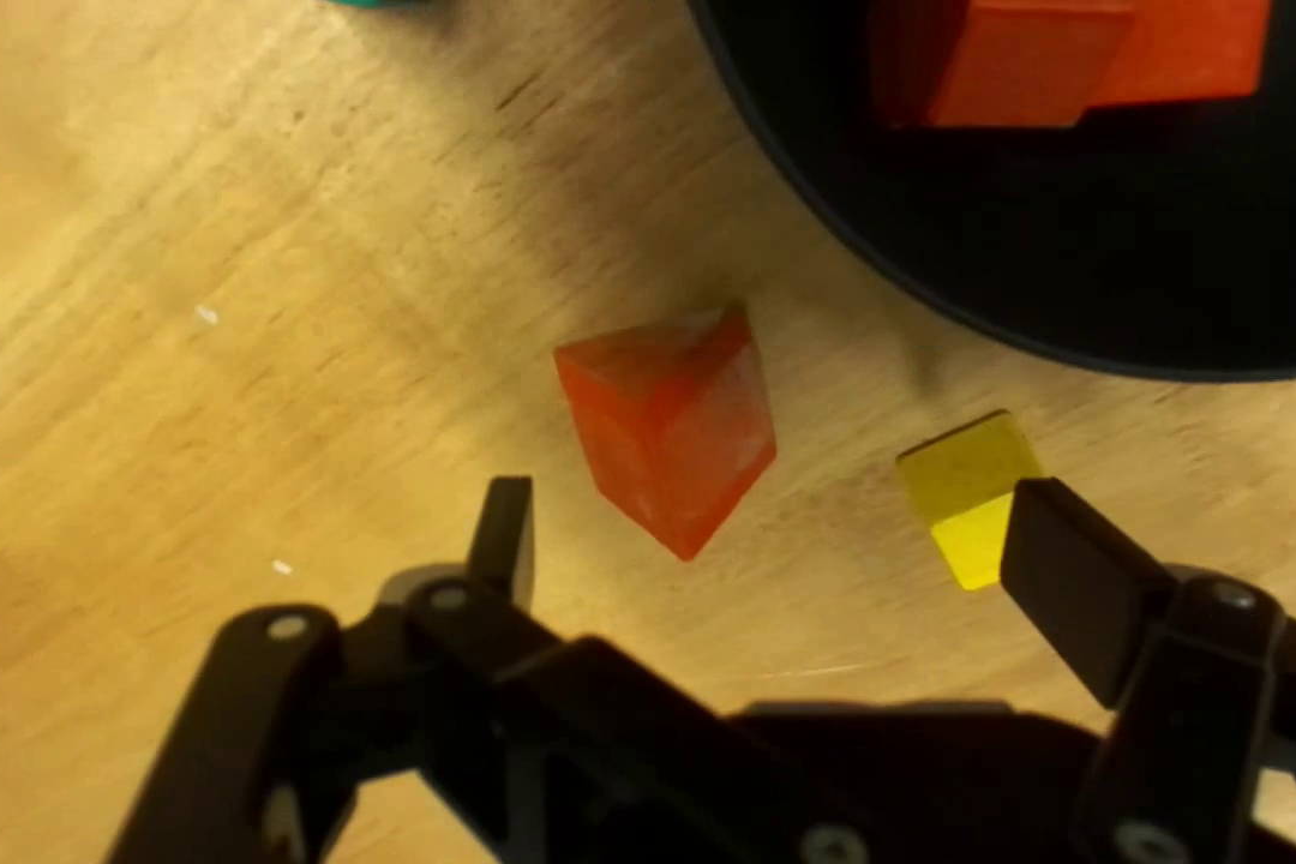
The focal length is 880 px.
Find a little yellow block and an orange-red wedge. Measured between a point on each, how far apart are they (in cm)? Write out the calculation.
Little yellow block: pixel (965, 492), depth ≈ 20.0 cm
Orange-red wedge: pixel (675, 438), depth ≈ 17.7 cm
Offset in the image plane ≈ 6.9 cm
Depth offset = 20.0 - 17.7 = 2.3 cm
Distance = √(offset in the image plane² + depth offset²) = √(6.9² + 2.3²) = 7.3 cm
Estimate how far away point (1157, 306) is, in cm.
14.1
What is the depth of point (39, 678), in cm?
27.0
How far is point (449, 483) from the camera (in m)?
0.227
